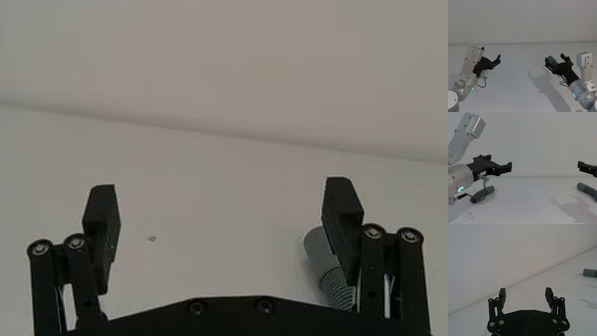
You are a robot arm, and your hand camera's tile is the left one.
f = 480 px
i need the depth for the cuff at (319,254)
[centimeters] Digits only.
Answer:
32.8
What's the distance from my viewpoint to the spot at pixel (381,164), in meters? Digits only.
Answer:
0.446
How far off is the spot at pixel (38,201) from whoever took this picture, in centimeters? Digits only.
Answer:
38.2
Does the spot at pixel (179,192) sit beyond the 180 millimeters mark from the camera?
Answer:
yes
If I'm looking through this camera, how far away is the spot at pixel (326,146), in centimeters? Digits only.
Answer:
47.5
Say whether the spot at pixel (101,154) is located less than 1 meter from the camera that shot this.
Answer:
yes
